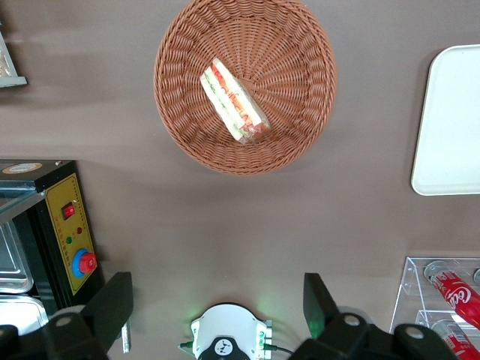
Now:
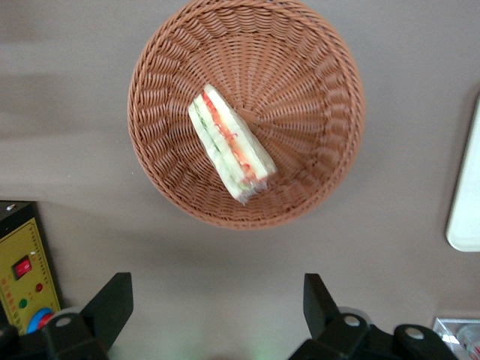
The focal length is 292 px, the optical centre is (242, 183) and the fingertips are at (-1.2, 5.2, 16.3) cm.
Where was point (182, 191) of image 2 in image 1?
[196, 145]
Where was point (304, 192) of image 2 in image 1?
[292, 144]
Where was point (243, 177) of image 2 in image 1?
[244, 124]
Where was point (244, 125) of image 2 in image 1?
[243, 88]
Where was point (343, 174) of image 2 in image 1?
[321, 128]
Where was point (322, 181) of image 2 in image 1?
[306, 134]
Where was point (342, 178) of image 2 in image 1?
[321, 131]
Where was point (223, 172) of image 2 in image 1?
[228, 122]
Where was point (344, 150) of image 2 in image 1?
[322, 108]
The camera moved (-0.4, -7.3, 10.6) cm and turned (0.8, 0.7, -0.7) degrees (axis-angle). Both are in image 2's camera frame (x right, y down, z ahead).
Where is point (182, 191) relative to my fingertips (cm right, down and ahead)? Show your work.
In image 1: (196, 145)
Lens distortion: small
Corrected for the turn = (196, 145) rotated by (-0.8, -0.7, 0.7) degrees = (193, 148)
Parallax in y = 148 - 191 = -43 px
Pixels from centre = 148 - 183 = -35 px
Depth = (focal length * move down - pixels from centre * move ahead) / parallax = (292 * (-7.3) - (-35) * 10.6) / (-43) = (-2131.6 - (-371)) / (-43) = -1760.6 / (-43) = 40.9 cm
Right of the camera = (x - centre x) * depth / focal length = (182 - 242) * 40.9 / 292 = -8.4 cm
Down from the camera = (y - centre y) * depth / focal length = (191 - 183) * 40.9 / 292 = 1.1 cm
From the fingertips = (right, down, depth) - fingertips = (-8.4, 1.1, 40.9) - (-1.2, 5.2, 16.3) = (-7.2, -4.1, 24.6) cm
Would closing now pinch that exact spot? no
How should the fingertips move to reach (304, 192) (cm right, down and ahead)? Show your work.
In image 1: (292, 144)
Lens distortion: small
Corrected for the turn = (292, 144) rotated by (-0.8, -0.7, 0.7) degrees = (289, 149)
Parallax in y = 149 - 192 = -43 px
Pixels from centre = 149 - 183 = -34 px
Depth = (focal length * move down - pixels from centre * move ahead) / parallax = (292 * (-7.3) - (-34) * 10.6) / (-43) = (-2131.6 - (-360.4)) / (-43) = -1771.2 / (-43) = 41.2 cm
Right of the camera = (x - centre x) * depth / focal length = (304 - 242) * 41.2 / 292 = 8.7 cm
Down from the camera = (y - centre y) * depth / focal length = (192 - 183) * 41.2 / 292 = 1.3 cm
From the fingertips = (right, down, depth) - fingertips = (8.7, 1.3, 41.2) - (-1.2, 5.2, 16.3) = (9.9, -3.9, 24.9) cm
Would closing now pinch that exact spot? no
